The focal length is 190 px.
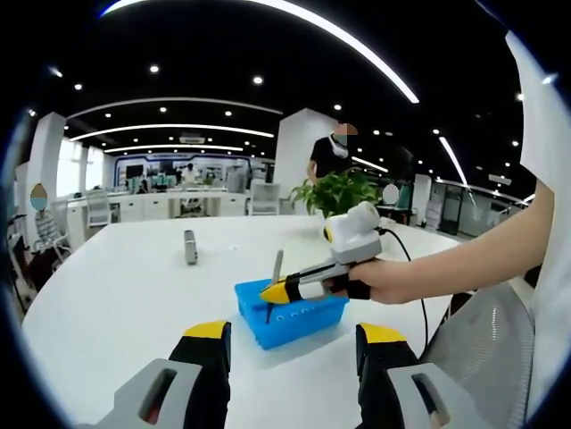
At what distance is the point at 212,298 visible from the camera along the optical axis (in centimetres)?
33.0

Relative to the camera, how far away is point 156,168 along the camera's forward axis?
4234 mm

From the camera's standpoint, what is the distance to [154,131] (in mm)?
3698

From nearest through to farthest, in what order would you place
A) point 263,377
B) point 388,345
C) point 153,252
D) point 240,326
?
point 388,345 < point 263,377 < point 240,326 < point 153,252

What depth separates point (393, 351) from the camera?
0.069 meters

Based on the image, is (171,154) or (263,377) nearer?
(263,377)

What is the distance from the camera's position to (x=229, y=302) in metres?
0.330

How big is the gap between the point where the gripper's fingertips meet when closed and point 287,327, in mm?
141

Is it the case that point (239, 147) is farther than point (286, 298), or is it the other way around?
point (239, 147)

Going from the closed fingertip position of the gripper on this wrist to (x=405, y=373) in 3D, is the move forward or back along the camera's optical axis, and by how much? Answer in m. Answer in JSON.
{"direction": "back", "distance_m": 0.066}

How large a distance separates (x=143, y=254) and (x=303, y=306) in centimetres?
51.0

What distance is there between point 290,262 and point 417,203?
579.4 centimetres

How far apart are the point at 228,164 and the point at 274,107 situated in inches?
89.05

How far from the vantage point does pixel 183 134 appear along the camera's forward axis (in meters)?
4.169

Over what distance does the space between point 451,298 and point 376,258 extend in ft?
1.258

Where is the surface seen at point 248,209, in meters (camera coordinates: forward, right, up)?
(2.900, -0.763, 0.378)

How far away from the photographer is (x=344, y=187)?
72.7cm

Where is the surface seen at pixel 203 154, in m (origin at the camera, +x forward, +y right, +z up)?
(4.616, -2.677, 2.285)

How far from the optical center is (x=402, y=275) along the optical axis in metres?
0.204

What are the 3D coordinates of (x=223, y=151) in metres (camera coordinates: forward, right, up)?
(4.773, -2.109, 2.360)

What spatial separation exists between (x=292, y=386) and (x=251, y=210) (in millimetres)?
2806

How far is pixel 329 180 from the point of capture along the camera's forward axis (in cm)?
77.7

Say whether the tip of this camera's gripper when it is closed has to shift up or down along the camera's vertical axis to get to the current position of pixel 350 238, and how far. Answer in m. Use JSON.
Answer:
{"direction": "up", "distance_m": 0.053}

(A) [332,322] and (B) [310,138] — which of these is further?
(B) [310,138]

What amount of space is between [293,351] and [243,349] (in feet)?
0.236

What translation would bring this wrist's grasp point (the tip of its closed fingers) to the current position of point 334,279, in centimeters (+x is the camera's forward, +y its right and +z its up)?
(11.6, 4.4, 0.1)

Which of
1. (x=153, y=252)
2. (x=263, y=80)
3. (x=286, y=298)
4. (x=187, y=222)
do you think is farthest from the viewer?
(x=263, y=80)
